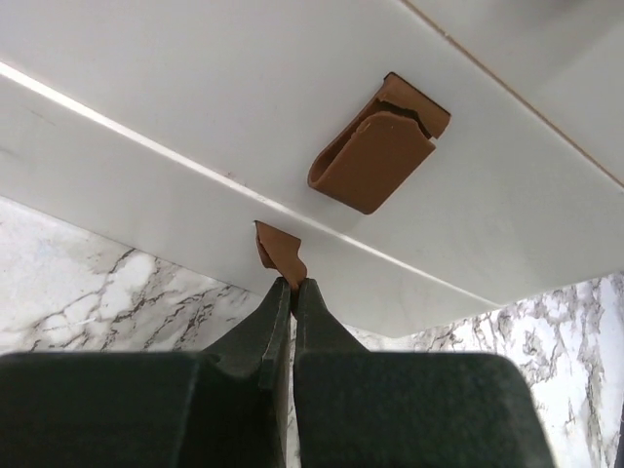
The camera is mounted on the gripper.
What's farther from the viewpoint: the spot at pixel (162, 308) or the spot at pixel (593, 302)? Answer in a sentence.

My answer is the spot at pixel (593, 302).

What's farther from the viewpoint: the spot at pixel (99, 46) or the spot at pixel (149, 305)? Answer in a sentence.

My answer is the spot at pixel (149, 305).

What's farther from the viewpoint: the spot at pixel (351, 345) or the spot at pixel (604, 279)? Answer in a sentence.

My answer is the spot at pixel (604, 279).

Would you say the spot at pixel (268, 103) sits under 22 cm away from the camera?

yes

Between the spot at pixel (593, 302) and the spot at pixel (162, 308), what's the distance? Tell me briefly.

Around 46.4 cm, point to point.

Let me check the distance from the spot at pixel (149, 305) to the spot at pixel (268, 103). Answer in a sentence.

It's about 11.7 cm.

From the spot at pixel (351, 345), how far is the spot at pixel (604, 279)? Answer in a sentence.

That's roughly 52.3 cm.

